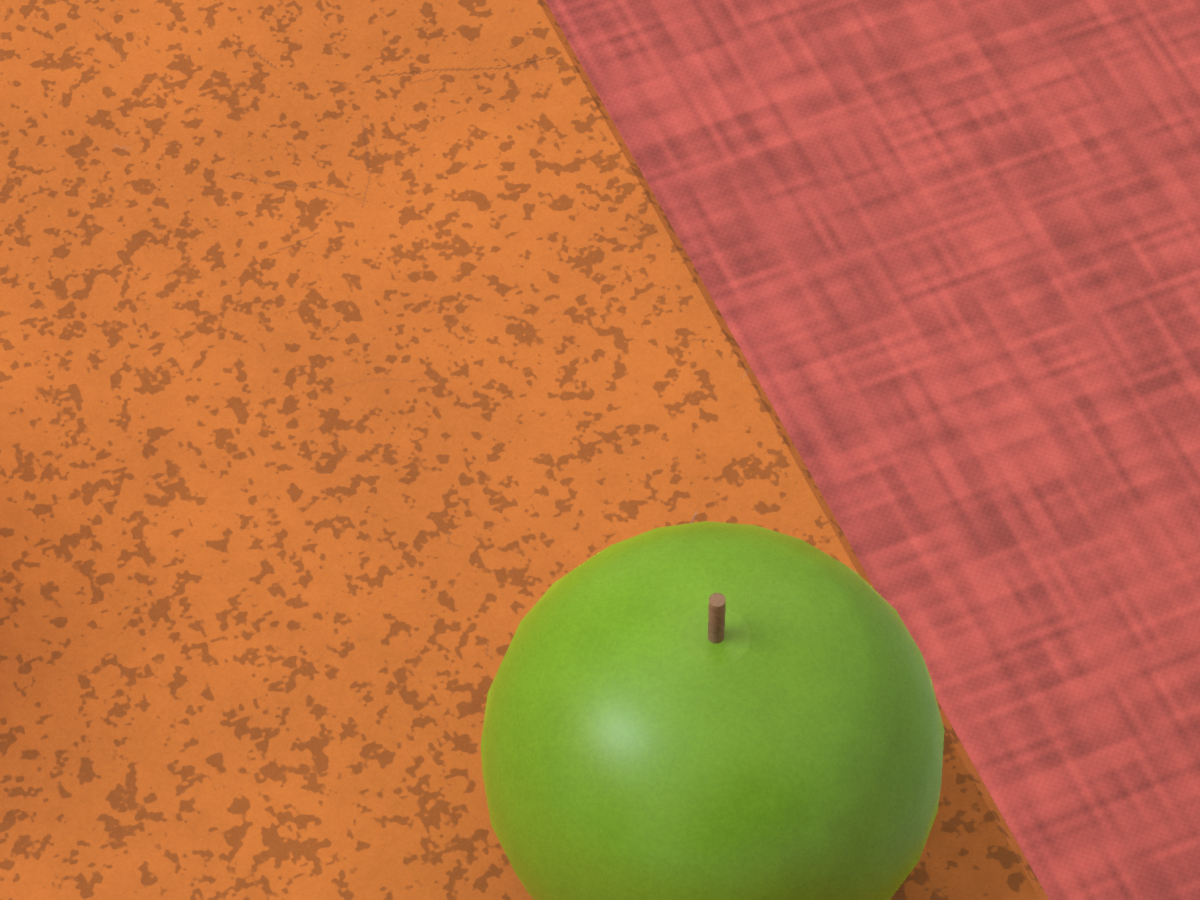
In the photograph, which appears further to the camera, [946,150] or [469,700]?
[946,150]

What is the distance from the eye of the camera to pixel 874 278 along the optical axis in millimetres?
1524

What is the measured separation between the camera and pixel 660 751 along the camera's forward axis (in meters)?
0.60

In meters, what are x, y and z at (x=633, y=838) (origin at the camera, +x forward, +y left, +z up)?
(0.606, -0.005, -0.058)

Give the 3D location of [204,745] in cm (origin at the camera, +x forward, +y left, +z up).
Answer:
(67.9, 6.6, -5.0)

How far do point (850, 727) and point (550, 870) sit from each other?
0.169ft

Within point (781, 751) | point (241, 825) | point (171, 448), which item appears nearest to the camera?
point (781, 751)

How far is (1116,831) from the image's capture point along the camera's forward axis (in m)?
1.39

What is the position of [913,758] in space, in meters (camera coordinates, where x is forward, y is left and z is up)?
(0.619, -0.048, -0.047)

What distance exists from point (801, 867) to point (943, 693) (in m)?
0.81

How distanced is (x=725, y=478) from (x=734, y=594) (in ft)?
0.31

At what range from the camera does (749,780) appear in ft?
1.98

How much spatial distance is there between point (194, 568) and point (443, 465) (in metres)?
0.05

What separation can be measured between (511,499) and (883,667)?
4.34 inches

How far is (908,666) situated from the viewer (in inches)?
24.55

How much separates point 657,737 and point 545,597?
4.0cm

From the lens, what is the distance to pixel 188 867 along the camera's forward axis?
66.5 centimetres

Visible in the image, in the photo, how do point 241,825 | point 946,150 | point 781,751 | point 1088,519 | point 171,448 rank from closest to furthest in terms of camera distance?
point 781,751
point 241,825
point 171,448
point 1088,519
point 946,150

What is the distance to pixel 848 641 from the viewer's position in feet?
2.02

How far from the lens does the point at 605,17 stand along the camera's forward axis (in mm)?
1601

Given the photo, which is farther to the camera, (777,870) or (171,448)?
(171,448)

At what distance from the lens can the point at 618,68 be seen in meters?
1.58
